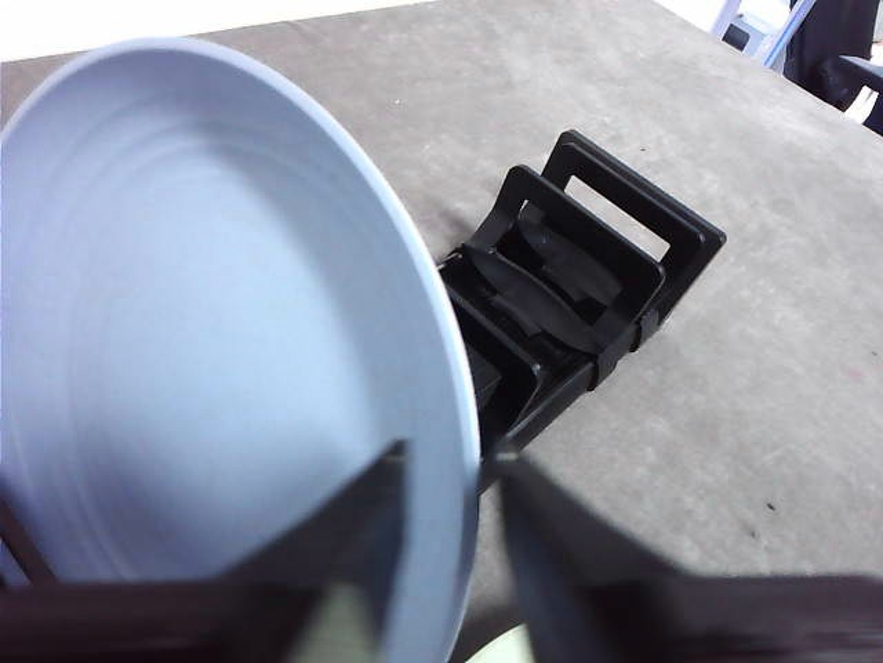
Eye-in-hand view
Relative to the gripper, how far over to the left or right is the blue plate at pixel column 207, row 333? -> left by 74 millimetres
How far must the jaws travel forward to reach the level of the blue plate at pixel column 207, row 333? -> 62 millimetres
